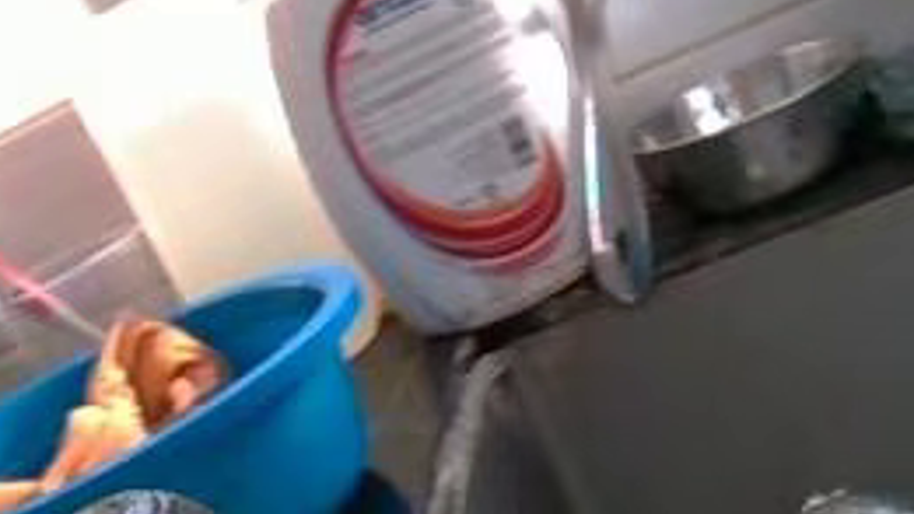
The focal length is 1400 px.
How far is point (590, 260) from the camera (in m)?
0.477
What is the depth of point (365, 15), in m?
0.451
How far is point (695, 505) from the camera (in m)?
0.504
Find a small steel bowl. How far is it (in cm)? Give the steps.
Position in the image: (754, 131)
Opposite edges: (649, 178), (862, 89)
Span in pixels = √((862 − 649)² + (178 − 89)²) = 231 px
Real span ≈ 7.4 cm
Distance = focal length × real span / span in pixels = 1400 × 7.4 / 231 = 44.8 cm
